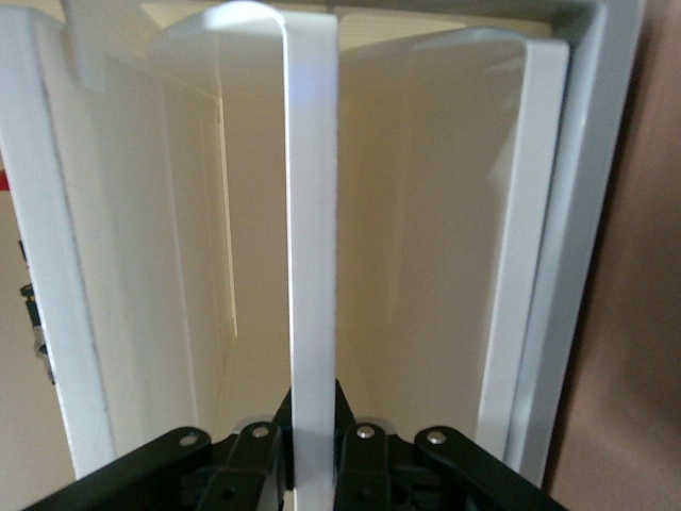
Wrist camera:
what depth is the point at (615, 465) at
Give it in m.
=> 0.123 m.
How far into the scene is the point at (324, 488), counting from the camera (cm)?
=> 12.2 cm.
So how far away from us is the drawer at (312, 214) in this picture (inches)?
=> 3.9 in.
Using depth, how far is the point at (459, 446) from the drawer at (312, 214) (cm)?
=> 7.3 cm.
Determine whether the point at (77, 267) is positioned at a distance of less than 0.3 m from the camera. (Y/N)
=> Y.
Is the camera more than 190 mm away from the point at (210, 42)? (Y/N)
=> N.
